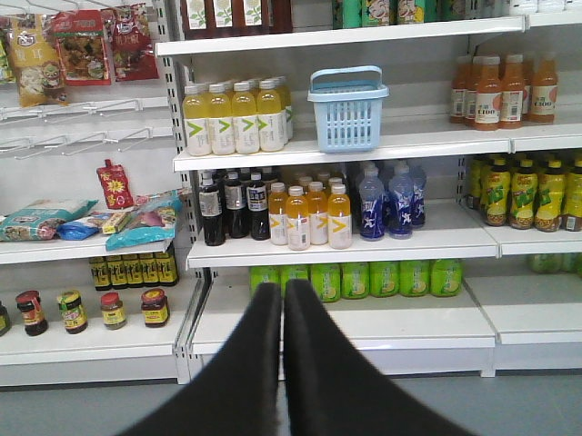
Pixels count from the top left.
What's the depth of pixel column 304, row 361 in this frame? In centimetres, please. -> It's roughly 7.9 centimetres from the lens.
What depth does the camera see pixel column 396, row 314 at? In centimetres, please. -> The camera is 140.3 centimetres from pixel column 396, row 314.
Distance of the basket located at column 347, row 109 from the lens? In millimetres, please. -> About 1101 millimetres from the camera.
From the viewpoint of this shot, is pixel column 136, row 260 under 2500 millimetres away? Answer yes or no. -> Yes
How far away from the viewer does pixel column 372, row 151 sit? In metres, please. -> Around 1.166 metres.
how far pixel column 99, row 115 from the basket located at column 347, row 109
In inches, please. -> Roughly 34.3 inches in a straight line.
